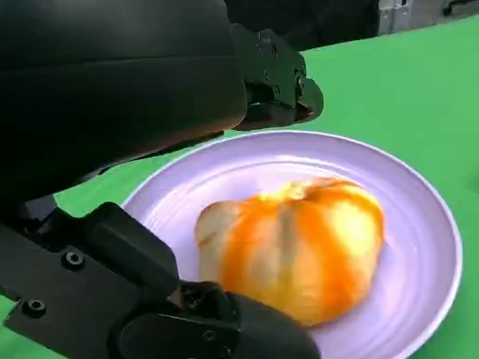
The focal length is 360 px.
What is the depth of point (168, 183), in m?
0.25
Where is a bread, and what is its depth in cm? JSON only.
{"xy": [296, 246], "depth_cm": 16.4}
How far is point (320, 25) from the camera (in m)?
0.72
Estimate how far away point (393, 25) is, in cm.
75.1
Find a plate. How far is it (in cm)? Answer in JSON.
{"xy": [423, 291], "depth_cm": 18.0}
